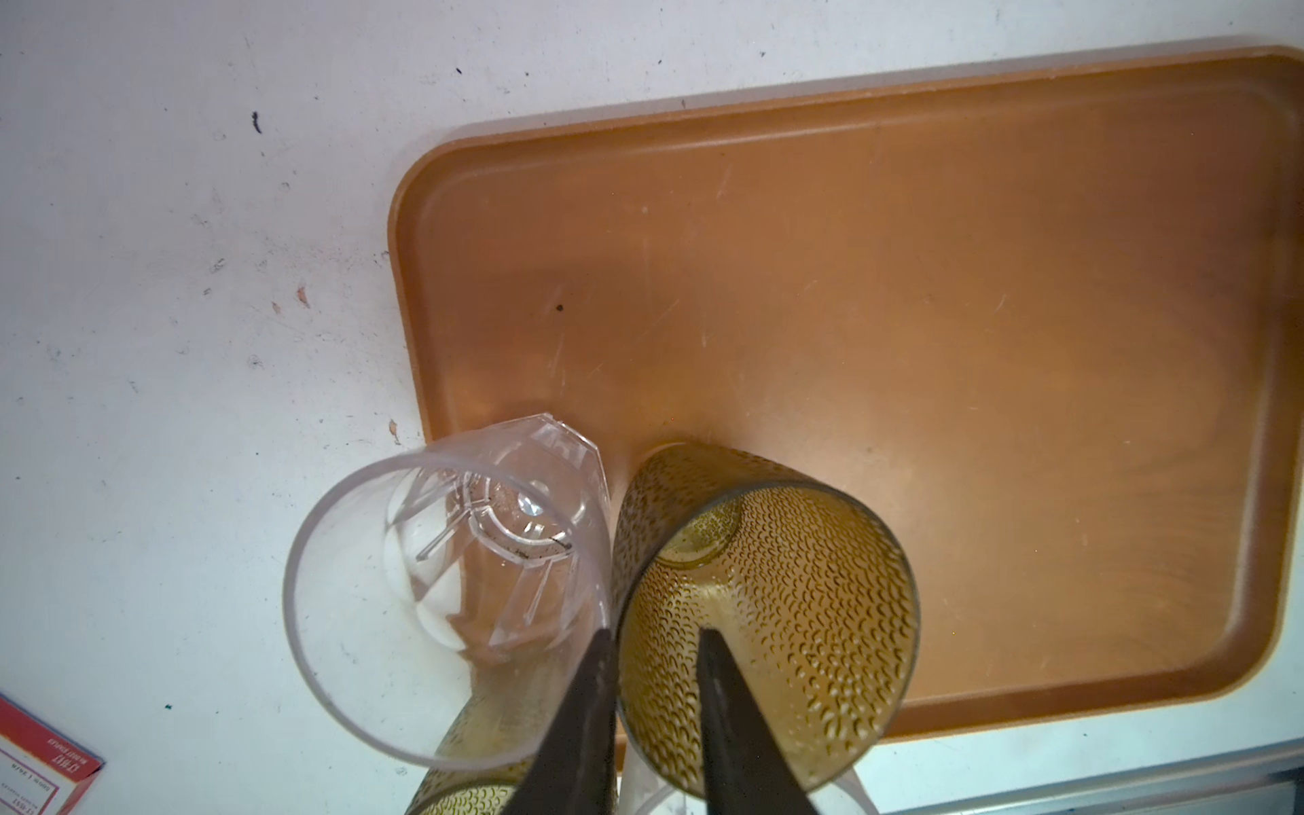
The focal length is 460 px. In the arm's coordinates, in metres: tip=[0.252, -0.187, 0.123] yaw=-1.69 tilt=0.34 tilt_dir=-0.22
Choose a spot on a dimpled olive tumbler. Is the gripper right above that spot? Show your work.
Dimpled olive tumbler: at (740, 538)
Where the gripper would land: (642, 485)
Offset right in the picture ≈ 0.040 m
Offset up in the picture ≈ -0.016 m
Picture right, in the arm's axes = (cos(yaw), sin(yaw)) = (cos(-1.69), sin(-1.69)) = (-0.119, -0.993)
Picture up, in the arm's axes = (-sin(yaw), cos(yaw)) = (0.993, -0.119)
Move = offset right * picture right + offset up * picture up = 0.040 * (-0.119, -0.993) + (-0.016) * (0.993, -0.119) = (-0.021, -0.038) m
Target = tip + move = (0.252, -0.187) + (-0.021, -0.038) = (0.231, -0.225) m
Distance to move = sqrt((-0.021)^2 + (-0.038)^2) = 0.043 m
Lined up (within 0.02 m)? 0.043 >= 0.02, so no
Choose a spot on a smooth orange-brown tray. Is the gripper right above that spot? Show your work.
Smooth orange-brown tray: at (953, 293)
Where the gripper would land: (642, 485)
Offset right in the picture ≈ 0.133 m
Offset up in the picture ≈ 0.078 m
Picture right, in the arm's axes = (cos(yaw), sin(yaw)) = (cos(-1.69), sin(-1.69)) = (-0.119, -0.993)
Picture up, in the arm's axes = (-sin(yaw), cos(yaw)) = (0.993, -0.119)
Move = offset right * picture right + offset up * picture up = 0.133 * (-0.119, -0.993) + 0.078 * (0.993, -0.119) = (0.062, -0.141) m
Target = tip + move = (0.252, -0.187) + (0.062, -0.141) = (0.314, -0.328) m
Distance to move = sqrt(0.062^2 + (-0.141)^2) = 0.154 m
Lined up (within 0.02 m)? 0.154 >= 0.02, so no
